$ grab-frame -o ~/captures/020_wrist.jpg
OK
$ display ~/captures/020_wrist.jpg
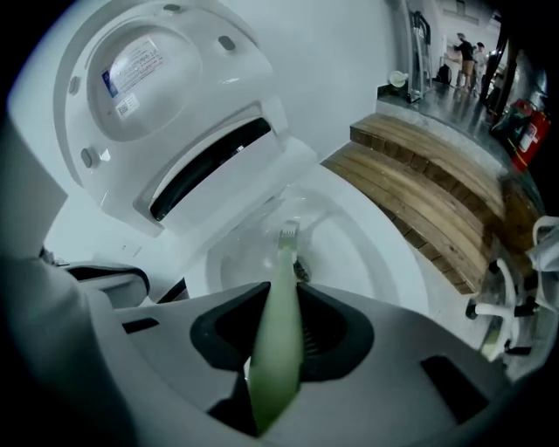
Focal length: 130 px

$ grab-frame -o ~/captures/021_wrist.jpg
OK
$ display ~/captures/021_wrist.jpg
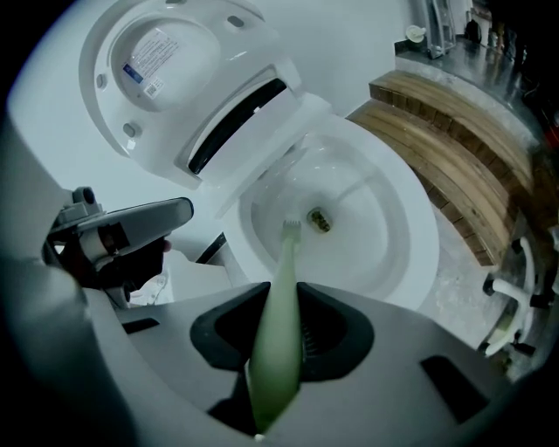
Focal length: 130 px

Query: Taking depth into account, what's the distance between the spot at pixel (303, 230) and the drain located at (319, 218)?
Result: 8.8 cm
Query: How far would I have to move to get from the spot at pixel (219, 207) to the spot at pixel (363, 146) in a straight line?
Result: 35.3 cm
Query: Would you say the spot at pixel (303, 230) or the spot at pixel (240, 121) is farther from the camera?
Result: The spot at pixel (303, 230)
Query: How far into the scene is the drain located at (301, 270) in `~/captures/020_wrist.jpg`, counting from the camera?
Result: 44.5 cm
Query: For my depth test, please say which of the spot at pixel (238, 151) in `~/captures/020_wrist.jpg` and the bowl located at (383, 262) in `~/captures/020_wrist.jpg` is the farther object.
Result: The spot at pixel (238, 151) in `~/captures/020_wrist.jpg`
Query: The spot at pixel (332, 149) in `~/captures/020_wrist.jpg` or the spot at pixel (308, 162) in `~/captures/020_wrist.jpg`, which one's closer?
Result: The spot at pixel (308, 162) in `~/captures/020_wrist.jpg`
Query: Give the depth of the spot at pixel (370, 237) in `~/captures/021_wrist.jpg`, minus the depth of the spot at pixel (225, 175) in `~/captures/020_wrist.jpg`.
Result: 4.3 cm
